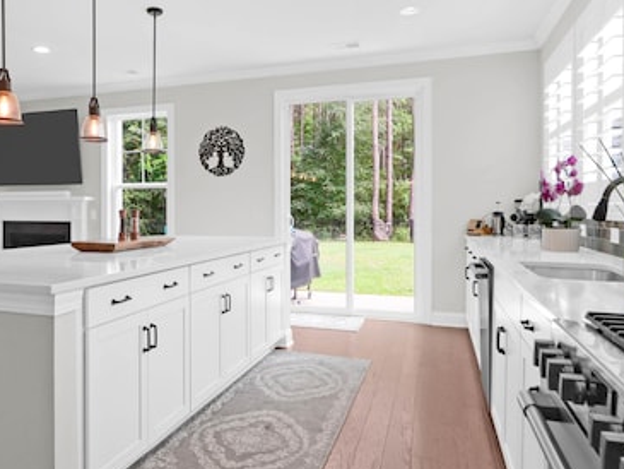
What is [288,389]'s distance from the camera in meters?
3.32

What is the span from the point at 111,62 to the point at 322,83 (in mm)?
2211

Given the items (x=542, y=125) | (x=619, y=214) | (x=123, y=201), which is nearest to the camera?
(x=619, y=214)

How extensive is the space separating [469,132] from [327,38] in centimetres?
160

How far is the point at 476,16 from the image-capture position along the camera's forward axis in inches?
170

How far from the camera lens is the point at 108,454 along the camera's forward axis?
198 cm

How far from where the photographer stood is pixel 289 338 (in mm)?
4342

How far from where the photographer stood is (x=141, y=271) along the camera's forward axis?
6.86 ft

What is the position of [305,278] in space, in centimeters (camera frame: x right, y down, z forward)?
(-10, 44, 546)

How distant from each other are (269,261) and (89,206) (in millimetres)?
3490

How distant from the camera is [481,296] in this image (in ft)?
10.6

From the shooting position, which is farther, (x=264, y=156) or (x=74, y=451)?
(x=264, y=156)

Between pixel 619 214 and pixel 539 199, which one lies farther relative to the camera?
pixel 539 199

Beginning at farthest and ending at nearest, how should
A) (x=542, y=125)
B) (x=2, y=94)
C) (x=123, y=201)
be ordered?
1. (x=123, y=201)
2. (x=542, y=125)
3. (x=2, y=94)

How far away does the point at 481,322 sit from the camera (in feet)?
10.6

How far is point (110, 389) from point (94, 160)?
489 cm

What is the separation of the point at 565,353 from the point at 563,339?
0.06 m

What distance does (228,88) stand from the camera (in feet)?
18.8

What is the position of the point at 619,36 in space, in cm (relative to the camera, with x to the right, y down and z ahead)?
(154, -101, 290)

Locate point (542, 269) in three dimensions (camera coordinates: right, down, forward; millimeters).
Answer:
(1046, 157, 2626)

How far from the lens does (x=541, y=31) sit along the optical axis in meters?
4.67

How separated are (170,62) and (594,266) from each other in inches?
168

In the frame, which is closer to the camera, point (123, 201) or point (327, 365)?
point (327, 365)
